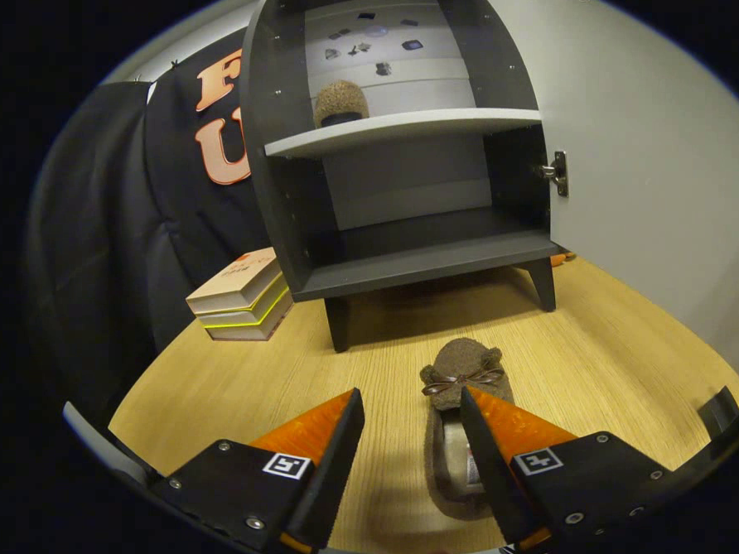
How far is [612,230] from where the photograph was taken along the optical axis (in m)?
0.17

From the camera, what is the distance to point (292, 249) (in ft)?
1.01

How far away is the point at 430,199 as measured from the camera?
1.701 feet

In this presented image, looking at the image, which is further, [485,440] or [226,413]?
[226,413]

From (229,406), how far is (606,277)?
0.66 m

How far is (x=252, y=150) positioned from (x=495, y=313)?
0.39m

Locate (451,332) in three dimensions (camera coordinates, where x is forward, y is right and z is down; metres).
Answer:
(0.345, 0.109, 0.086)

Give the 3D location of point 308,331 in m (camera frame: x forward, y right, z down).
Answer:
(0.439, -0.104, 0.103)

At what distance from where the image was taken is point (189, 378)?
37.3 cm

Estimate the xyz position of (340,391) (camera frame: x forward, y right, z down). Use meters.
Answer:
(0.294, -0.038, 0.154)

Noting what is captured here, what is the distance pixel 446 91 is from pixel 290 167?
1.298 ft

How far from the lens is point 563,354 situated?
0.794ft

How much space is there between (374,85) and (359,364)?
0.60 m

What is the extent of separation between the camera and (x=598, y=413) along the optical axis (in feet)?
0.50

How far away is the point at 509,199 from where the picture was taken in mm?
421

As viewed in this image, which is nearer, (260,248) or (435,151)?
(435,151)

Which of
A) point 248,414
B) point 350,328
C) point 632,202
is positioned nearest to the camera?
point 632,202

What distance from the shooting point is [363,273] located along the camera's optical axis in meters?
0.32

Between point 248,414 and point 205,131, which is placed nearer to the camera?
point 248,414

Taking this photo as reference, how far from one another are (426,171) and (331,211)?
0.21m

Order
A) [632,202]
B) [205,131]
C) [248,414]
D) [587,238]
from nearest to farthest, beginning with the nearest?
[632,202]
[587,238]
[248,414]
[205,131]

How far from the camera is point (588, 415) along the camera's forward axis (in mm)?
157

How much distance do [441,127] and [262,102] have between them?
231mm
